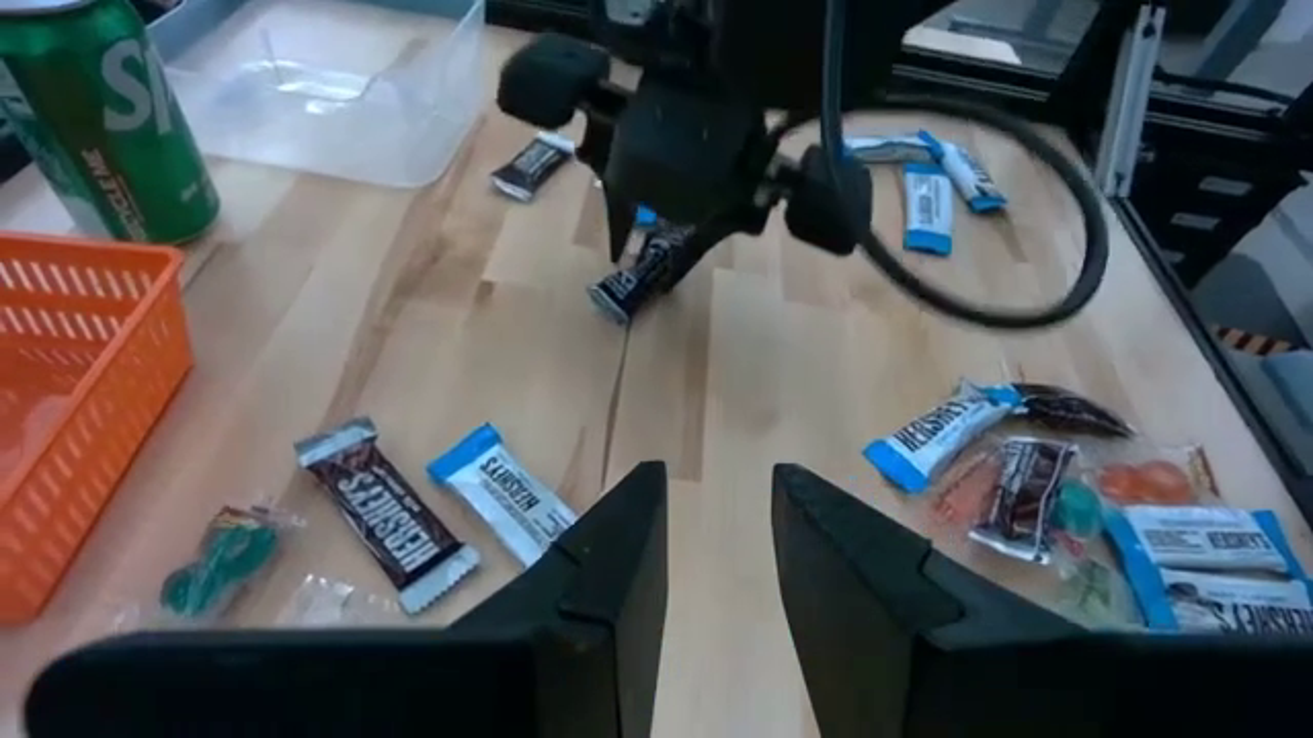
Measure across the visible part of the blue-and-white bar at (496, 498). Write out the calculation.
Physical size: about 2.6 cm
Edges: (480, 515), (525, 470)
Apparent size = sqrt((525 - 480)^2 + (515 - 470)^2) = 64 px
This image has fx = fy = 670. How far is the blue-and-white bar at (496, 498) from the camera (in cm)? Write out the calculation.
Depth = focal length * physical size / apparent size = 670 * 2.6 / 64 = 27.2 cm
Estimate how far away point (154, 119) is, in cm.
30.9
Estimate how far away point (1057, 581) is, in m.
0.297
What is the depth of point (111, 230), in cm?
33.0
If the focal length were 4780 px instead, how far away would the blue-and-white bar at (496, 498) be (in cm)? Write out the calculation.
Depth = focal length * physical size / apparent size = 4780 * 2.6 / 64 = 194.2 cm
